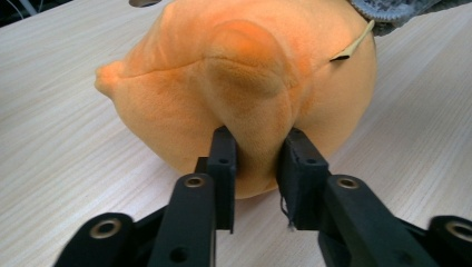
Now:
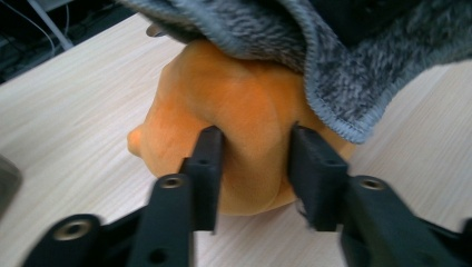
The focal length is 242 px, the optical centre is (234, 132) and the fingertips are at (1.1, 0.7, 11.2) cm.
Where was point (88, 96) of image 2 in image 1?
[59, 61]
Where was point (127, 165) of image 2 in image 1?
[99, 133]
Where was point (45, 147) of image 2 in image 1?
[4, 111]
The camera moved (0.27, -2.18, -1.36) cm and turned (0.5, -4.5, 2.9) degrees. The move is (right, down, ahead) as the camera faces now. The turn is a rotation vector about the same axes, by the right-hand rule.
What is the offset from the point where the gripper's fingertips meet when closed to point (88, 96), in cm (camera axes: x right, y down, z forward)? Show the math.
Same point in image 1: (59, 61)
Lens distortion: small
Corrected for the turn = (59, 61) rotated by (-0.5, 4.5, -2.9) degrees = (84, 75)
Shift in y = 75 − 96 = -21 px
Pixels from centre = 75 − 132 = -57 px
Depth = (focal length × move down − pixels from centre × move ahead) ÷ shift = (242 × (-2.18) − (-57) × (-1.36)) ÷ (-21) = (-527.56 − 77.52) ÷ (-21) = -605.08 ÷ (-21) = 28.8 cm
Right of the camera ≈ -17.6 cm
Down from the camera ≈ -4.4 cm
Offset = (right, down, depth) − fingertips = (-17.6, -4.4, 28.8) − (1.1, 0.7, 11.2) = (-18.7, -5.1, 17.6) cm
Would the fingertips close on that exact spot? no
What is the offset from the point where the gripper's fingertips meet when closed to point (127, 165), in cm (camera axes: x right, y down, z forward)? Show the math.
Same point in image 1: (99, 133)
Lens distortion: small
Corrected for the turn = (99, 133) rotated by (-0.5, 4.5, -2.9) degrees = (123, 141)
Shift in y = 141 − 165 = -24 px
Pixels from centre = 141 − 132 = 9 px
Depth = (focal length × move down − pixels from centre × move ahead) ÷ shift = (242 × (-2.18) − 9 × (-1.36)) ÷ (-24) = (-527.56 − (-12.24)) ÷ (-24) = -515.32 ÷ (-24) = 21.5 cm
Right of the camera = (x − centre x) × depth ÷ focal length = (127 − 234) × 21.5 ÷ 242 = -9.5 cm
Down from the camera = (y − centre y) × depth ÷ focal length = (165 − 132) × 21.5 ÷ 242 = 2.9 cm
Offset = (right, down, depth) − fingertips = (-9.5, 2.9, 21.5) − (1.1, 0.7, 11.2) = (-10.6, 2.2, 10.3) cm
Would the fingertips close on that exact spot? no
